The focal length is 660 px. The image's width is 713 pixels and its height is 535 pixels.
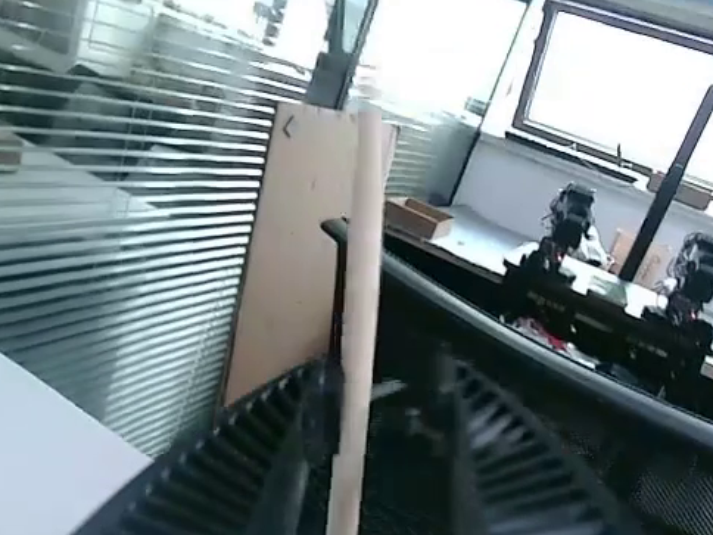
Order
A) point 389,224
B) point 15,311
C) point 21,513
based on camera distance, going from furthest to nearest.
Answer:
point 389,224
point 15,311
point 21,513

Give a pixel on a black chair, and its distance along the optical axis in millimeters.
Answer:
[653,444], 513 millimeters

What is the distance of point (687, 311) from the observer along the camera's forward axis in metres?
1.154

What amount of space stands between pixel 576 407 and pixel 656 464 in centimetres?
7.3

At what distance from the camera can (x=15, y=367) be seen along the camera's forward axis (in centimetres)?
59.6

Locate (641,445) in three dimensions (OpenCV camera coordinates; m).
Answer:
(0.225, 0.140, 0.521)

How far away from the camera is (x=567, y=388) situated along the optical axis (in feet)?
1.743

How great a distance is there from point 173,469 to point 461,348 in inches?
19.74

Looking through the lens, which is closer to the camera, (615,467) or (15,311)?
(615,467)

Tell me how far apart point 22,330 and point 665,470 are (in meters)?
0.810

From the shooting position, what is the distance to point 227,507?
0.307 feet

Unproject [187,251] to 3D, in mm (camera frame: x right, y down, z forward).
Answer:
(-281, -27, 1117)

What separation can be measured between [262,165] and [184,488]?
3.564ft

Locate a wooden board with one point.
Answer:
[286, 251]

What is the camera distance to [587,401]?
1.732 feet

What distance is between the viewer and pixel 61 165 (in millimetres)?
882

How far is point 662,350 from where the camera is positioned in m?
1.166

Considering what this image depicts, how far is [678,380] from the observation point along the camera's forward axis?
3.831 ft

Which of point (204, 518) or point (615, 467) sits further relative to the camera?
point (615, 467)
